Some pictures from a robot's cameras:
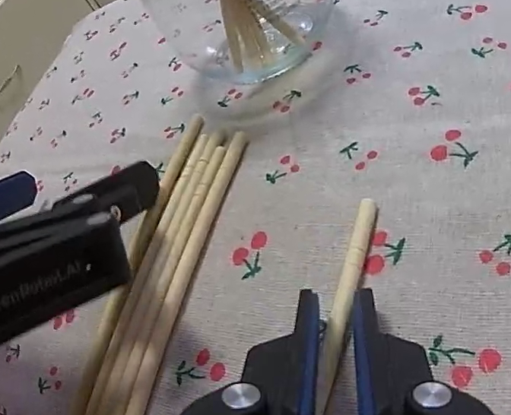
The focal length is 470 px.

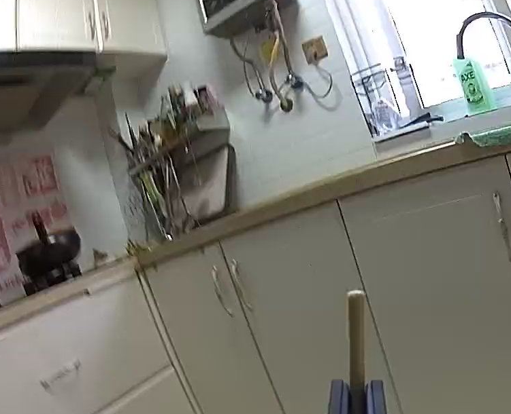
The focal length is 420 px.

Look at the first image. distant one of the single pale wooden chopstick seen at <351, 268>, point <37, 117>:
point <37, 117>
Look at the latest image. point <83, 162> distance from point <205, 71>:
707 mm
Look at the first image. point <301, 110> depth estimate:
189 mm
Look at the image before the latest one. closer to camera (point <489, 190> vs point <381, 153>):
point <489, 190>
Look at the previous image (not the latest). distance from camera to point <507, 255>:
115 mm
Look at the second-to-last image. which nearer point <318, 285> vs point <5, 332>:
point <5, 332>
